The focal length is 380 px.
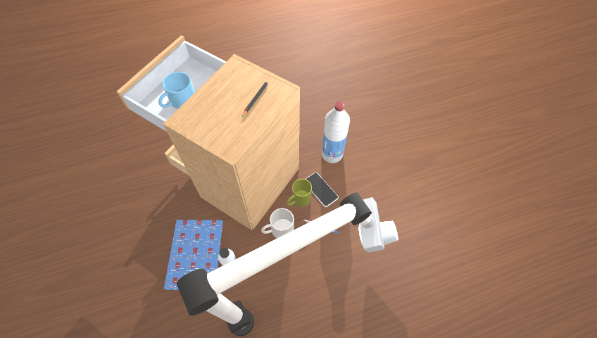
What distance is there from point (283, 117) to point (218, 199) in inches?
16.18

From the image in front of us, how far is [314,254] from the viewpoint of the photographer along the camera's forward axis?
1.347 m

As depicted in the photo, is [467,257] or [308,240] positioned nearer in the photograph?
[308,240]

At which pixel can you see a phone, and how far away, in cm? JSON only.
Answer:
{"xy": [322, 190], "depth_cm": 146.2}

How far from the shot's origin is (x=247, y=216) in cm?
127.7

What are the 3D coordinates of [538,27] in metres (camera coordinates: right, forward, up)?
(1.215, 1.931, 0.719)

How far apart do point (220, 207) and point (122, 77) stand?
84.6cm

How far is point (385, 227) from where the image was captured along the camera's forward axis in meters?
1.207

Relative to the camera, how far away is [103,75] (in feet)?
5.760

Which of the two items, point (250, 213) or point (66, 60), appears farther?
point (66, 60)

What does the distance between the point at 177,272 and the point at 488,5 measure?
1996 millimetres

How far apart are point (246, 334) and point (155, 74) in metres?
0.871

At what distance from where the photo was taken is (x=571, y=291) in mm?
1288

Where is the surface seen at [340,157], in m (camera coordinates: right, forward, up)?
(0.167, 1.515, 0.046)

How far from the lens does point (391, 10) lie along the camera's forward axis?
1.989 meters

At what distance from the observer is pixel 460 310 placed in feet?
4.122

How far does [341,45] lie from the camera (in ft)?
6.102

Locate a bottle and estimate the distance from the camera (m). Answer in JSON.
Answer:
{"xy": [335, 133], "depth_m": 1.353}

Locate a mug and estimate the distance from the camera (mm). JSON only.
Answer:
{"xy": [175, 85], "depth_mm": 1194}

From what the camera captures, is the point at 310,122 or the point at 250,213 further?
the point at 310,122
